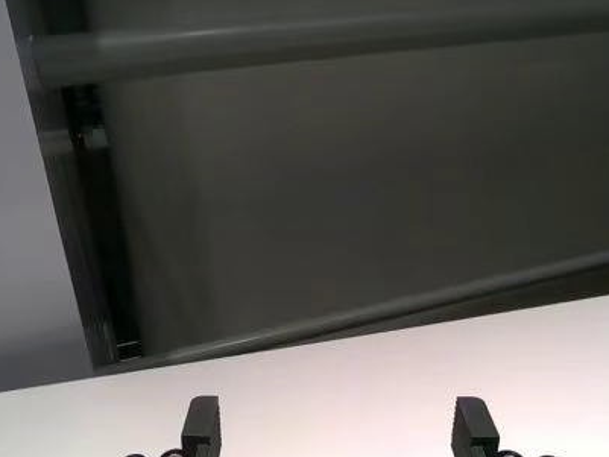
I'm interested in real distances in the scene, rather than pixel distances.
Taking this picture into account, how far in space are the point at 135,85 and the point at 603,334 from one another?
64.0 cm

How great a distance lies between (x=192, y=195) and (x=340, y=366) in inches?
19.03

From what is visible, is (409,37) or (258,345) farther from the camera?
(258,345)

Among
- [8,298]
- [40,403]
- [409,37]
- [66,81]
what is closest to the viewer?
[40,403]

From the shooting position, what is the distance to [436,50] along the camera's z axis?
90.1cm

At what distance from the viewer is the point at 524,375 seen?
1.332 feet

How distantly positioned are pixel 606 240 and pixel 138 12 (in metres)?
0.91

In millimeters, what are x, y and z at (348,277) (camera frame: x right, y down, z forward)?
(72, 80, 968)

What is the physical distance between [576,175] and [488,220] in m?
0.19

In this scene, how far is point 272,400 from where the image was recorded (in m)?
0.40

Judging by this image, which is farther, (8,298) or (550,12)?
(550,12)

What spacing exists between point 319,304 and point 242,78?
37.6 cm

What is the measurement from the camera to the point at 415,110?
918 millimetres

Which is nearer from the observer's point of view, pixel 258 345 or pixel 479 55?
pixel 258 345

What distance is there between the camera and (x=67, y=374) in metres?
0.50

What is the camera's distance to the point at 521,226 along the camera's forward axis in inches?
41.16

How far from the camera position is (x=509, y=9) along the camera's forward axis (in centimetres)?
69.4

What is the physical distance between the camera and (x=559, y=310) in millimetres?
492

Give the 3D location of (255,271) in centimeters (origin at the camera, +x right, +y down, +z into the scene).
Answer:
(-7.5, 6.6, 91.8)

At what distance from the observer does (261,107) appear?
84.7 centimetres

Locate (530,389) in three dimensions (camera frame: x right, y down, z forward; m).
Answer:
(0.150, 0.107, 0.390)

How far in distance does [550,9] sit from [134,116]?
1.787ft

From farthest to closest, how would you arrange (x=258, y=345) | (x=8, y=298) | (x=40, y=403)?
(x=258, y=345) > (x=8, y=298) > (x=40, y=403)
